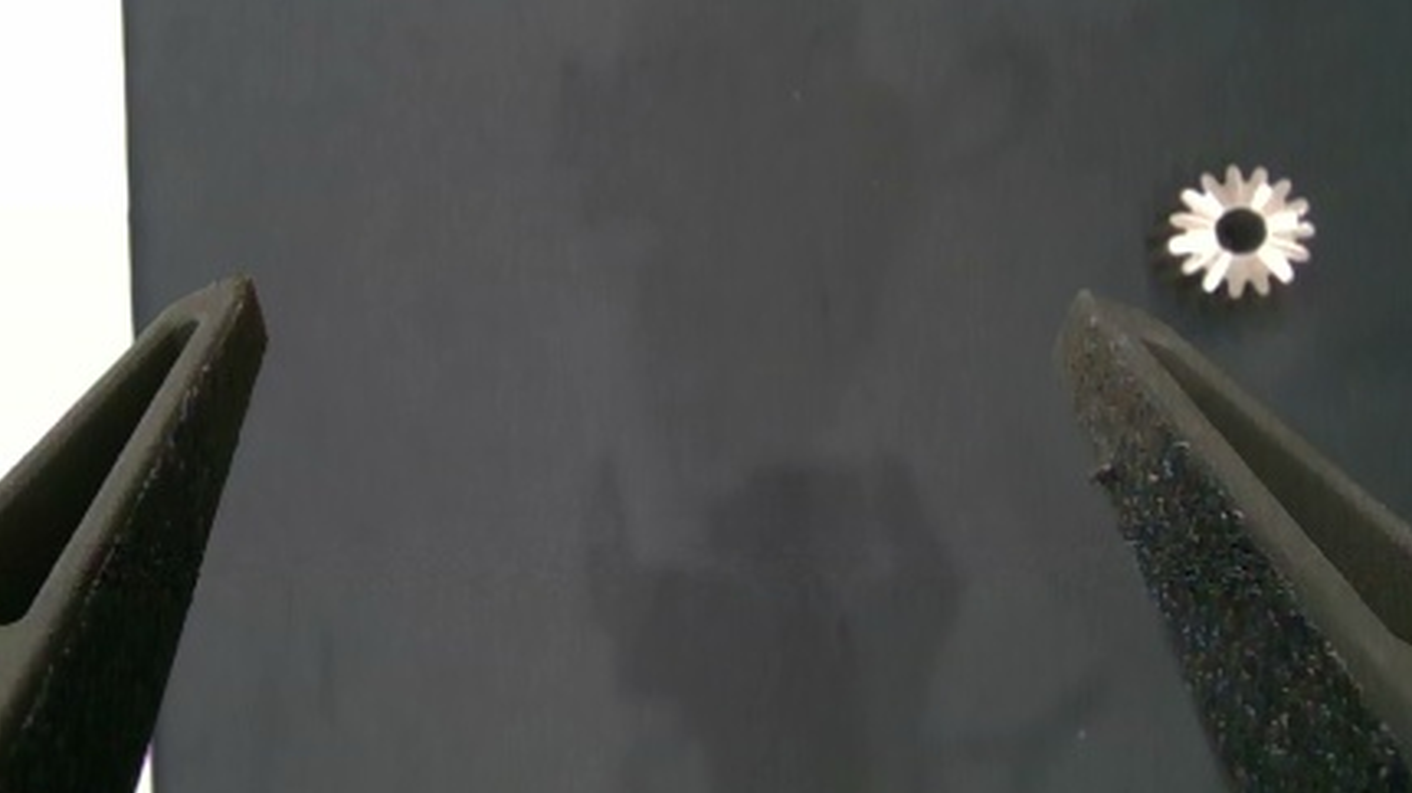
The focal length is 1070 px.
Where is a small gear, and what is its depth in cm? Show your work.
Pixel: (1240, 224)
Edges: (1173, 223), (1307, 240)
Apparent size = √((1307 − 1173)² + (240 − 223)²) = 135 px
Actual size ≈ 4.1 cm
Distance = focal length × actual size / apparent size = 1070 × 4.1 / 135 = 32.5 cm
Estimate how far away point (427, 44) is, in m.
0.433
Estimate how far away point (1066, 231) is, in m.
0.376
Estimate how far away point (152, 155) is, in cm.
45.4
